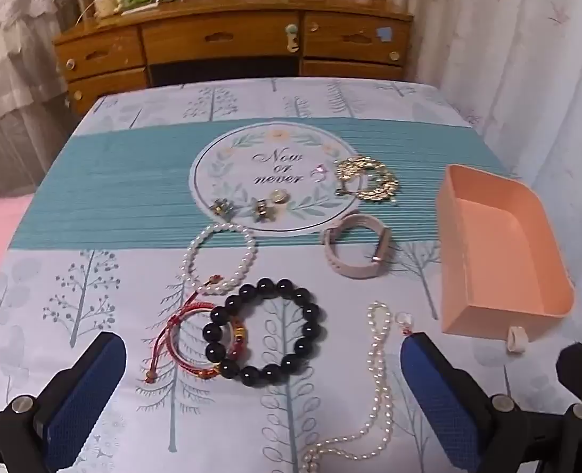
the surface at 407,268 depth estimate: 29.0 centimeters
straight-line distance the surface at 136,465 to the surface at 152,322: 12.1 centimeters
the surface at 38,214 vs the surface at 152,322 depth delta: 7.2 centimeters
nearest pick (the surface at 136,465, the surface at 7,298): the surface at 136,465
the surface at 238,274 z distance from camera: 27.7 centimeters
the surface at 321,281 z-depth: 28.0 centimeters
